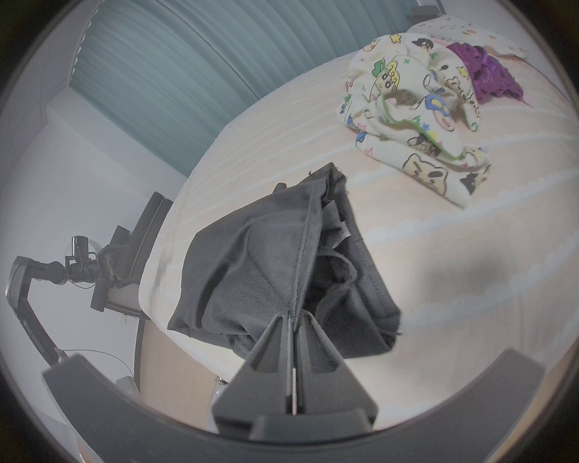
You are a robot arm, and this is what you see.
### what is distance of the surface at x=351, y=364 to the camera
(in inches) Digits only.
3.7

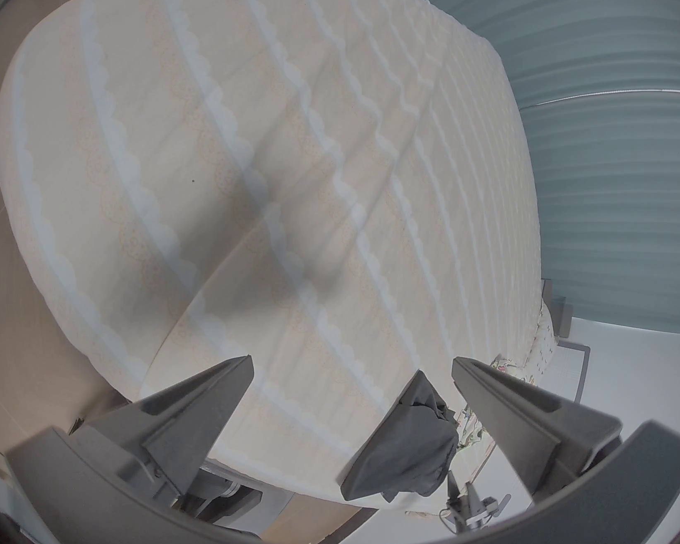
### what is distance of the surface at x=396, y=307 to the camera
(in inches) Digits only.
9.8

